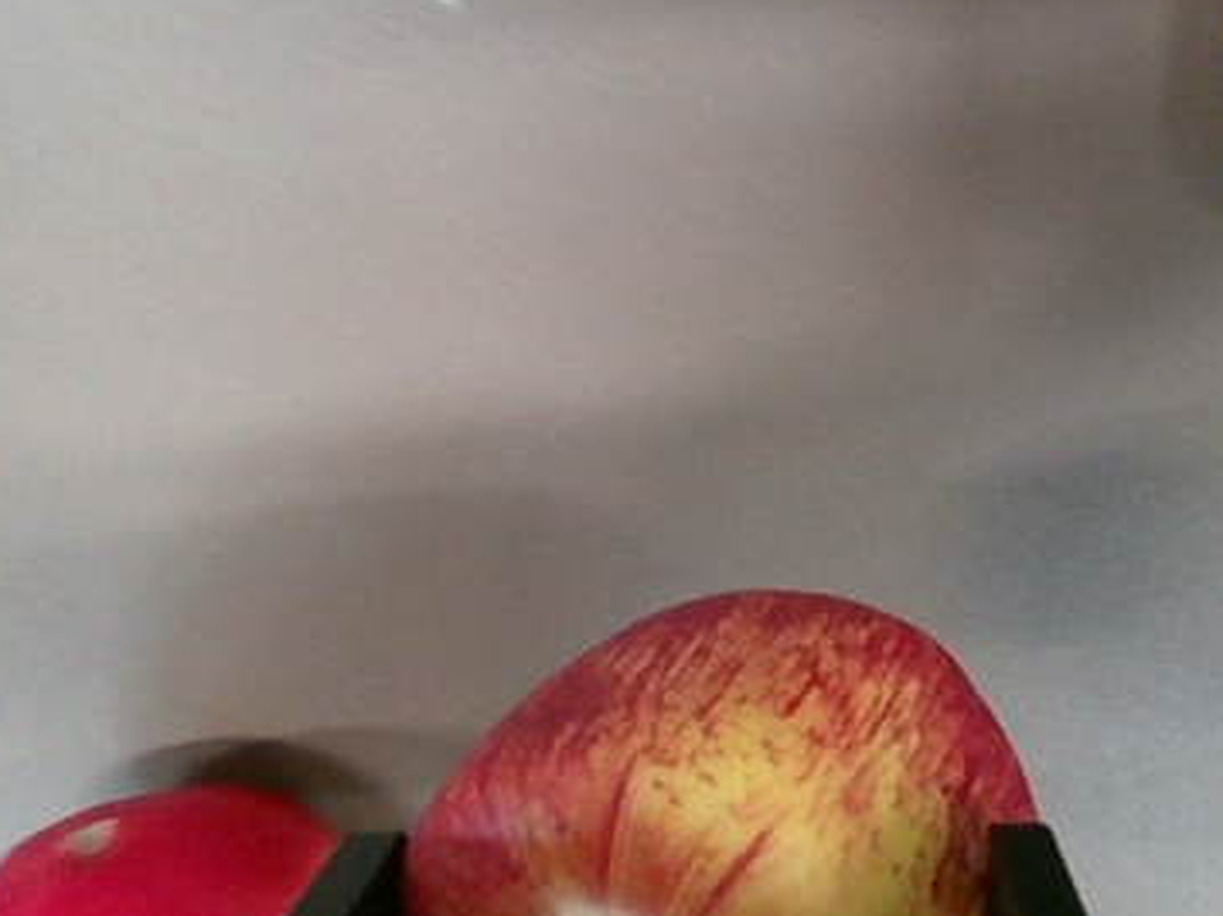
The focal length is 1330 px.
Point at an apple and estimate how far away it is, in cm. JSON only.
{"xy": [693, 914], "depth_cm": 12.7}
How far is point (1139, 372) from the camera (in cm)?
20.3
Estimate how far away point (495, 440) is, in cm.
21.9
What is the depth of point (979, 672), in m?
0.237
